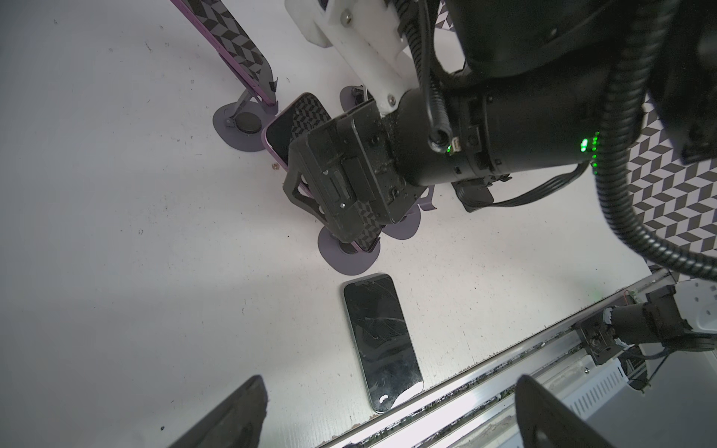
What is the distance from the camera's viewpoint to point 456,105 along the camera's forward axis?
0.12 metres

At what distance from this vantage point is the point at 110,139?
297mm

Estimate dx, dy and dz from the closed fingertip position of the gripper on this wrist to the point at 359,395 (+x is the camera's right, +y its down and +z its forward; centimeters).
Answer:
(-2.5, 11.9, 19.6)

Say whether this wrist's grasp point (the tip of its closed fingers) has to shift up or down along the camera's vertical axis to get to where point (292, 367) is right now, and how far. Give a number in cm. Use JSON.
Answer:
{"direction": "down", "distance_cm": 8.2}

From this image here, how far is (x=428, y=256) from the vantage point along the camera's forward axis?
1.278ft

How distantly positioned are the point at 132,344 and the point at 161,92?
0.983 ft

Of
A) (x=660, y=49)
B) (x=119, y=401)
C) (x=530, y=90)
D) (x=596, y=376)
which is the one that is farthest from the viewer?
(x=596, y=376)

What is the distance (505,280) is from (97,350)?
514mm

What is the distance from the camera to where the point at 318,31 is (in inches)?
5.99

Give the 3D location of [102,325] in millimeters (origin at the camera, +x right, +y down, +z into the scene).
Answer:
(-266, 76, 239)

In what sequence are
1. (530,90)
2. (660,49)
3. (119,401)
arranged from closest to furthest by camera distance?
1. (660,49)
2. (530,90)
3. (119,401)

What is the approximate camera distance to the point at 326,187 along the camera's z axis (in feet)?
0.49

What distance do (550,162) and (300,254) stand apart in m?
0.28

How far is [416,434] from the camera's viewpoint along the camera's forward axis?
29.7cm

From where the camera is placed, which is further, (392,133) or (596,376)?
(596,376)

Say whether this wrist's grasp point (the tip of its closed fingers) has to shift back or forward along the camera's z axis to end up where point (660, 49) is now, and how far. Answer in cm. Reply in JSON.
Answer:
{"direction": "back", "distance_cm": 2.0}

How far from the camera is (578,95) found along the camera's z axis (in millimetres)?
89

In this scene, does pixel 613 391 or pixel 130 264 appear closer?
pixel 130 264

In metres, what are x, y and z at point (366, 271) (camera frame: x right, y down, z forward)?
(-0.019, 0.041, 0.346)

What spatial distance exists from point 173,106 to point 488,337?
1.750 feet

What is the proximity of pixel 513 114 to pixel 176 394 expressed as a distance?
0.34 meters

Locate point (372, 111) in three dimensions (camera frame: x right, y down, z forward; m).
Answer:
(-0.004, -0.070, 0.146)

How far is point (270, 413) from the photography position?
0.26 metres

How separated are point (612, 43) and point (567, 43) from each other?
13mm

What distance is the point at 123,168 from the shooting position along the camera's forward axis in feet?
0.95

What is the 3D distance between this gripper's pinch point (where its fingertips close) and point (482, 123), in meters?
0.11

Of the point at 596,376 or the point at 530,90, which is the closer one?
the point at 530,90
